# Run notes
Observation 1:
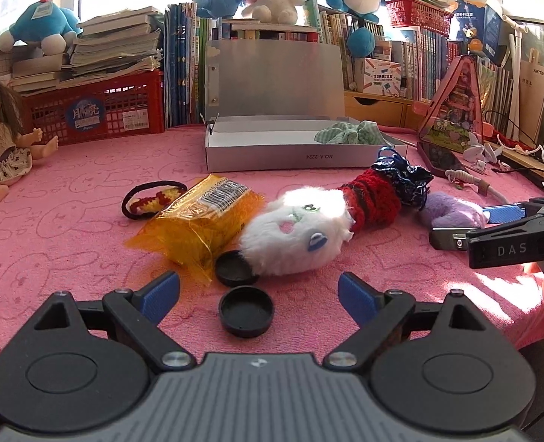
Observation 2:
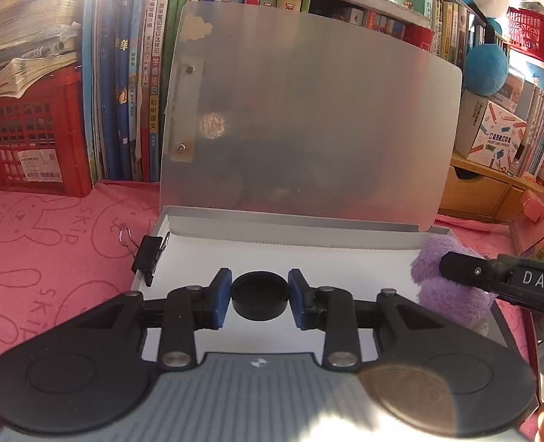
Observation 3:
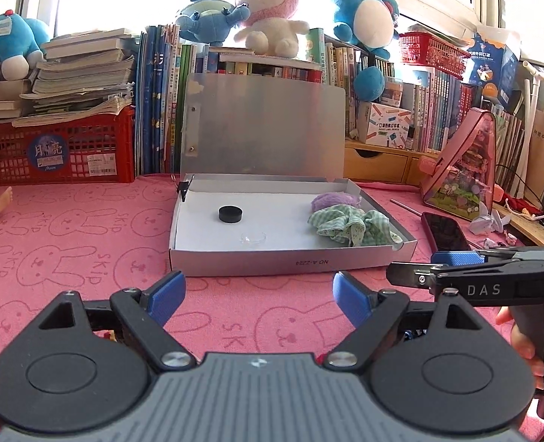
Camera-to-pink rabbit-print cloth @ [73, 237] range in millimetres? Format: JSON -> {"estimate_mm": 305}
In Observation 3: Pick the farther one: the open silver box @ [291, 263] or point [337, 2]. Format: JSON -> {"estimate": "point [337, 2]"}
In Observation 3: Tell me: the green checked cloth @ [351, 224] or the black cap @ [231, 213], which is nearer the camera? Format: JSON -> {"estimate": "green checked cloth"}
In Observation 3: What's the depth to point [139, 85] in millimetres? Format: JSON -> {"estimate_mm": 420}
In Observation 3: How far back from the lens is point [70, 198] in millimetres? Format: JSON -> {"estimate_mm": 396}
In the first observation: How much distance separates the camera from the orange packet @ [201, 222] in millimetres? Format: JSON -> {"estimate_mm": 185}
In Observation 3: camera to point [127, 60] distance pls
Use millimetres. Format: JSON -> {"estimate_mm": 387}
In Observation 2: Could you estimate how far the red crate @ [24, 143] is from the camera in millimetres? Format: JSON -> {"estimate_mm": 214}
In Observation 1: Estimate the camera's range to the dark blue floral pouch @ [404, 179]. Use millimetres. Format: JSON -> {"estimate_mm": 240}
